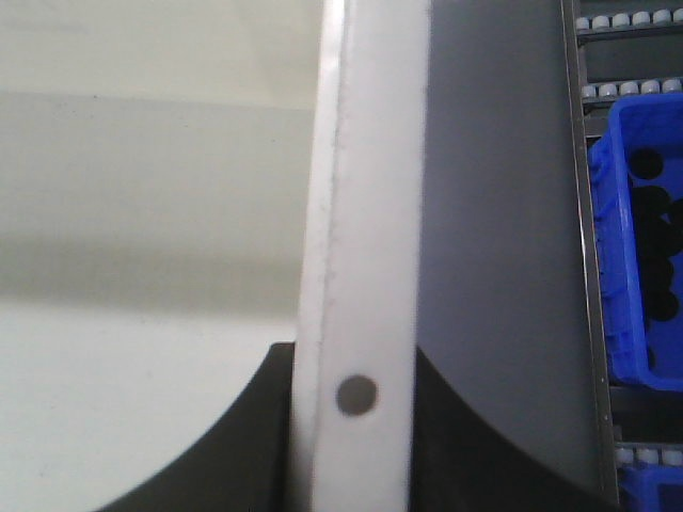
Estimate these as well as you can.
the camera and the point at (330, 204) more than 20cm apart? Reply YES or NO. NO
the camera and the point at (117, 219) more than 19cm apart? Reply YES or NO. YES
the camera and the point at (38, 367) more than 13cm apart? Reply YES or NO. YES
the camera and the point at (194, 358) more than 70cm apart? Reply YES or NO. NO
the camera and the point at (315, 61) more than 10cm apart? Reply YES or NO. YES
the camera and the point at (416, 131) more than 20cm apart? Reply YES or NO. NO
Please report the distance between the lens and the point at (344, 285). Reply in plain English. It's about 7.7cm away.
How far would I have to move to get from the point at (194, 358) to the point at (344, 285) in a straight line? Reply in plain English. The distance is about 23.1cm.
